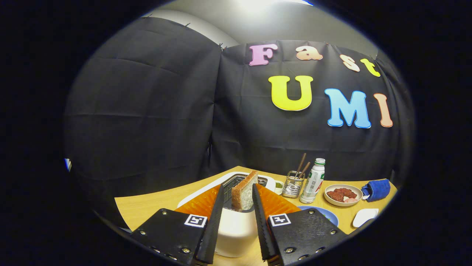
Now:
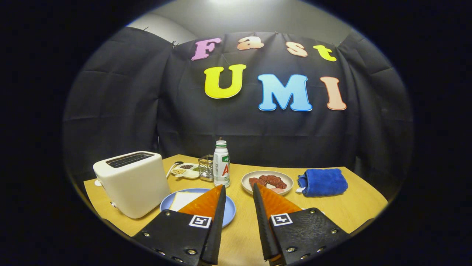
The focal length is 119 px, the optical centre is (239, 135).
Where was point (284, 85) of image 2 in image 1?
[349, 102]
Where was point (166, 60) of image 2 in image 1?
[218, 62]
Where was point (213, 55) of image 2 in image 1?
[274, 63]
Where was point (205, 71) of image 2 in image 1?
[270, 79]
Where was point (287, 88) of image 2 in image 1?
[351, 104]
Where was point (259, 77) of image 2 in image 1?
[325, 91]
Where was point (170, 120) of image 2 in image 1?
[231, 129]
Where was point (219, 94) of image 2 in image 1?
[290, 106]
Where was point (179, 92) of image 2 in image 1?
[243, 99]
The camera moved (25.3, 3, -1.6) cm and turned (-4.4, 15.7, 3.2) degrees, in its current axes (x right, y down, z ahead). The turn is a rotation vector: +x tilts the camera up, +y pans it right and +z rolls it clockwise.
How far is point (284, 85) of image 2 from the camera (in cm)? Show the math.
In image 1: (349, 102)
Lens distortion: too large to triangulate
Depth by eye ≈ 66.6 cm
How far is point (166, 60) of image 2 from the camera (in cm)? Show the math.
In image 1: (218, 62)
Lens distortion: too large to triangulate
Depth by eye ≈ 73.9 cm
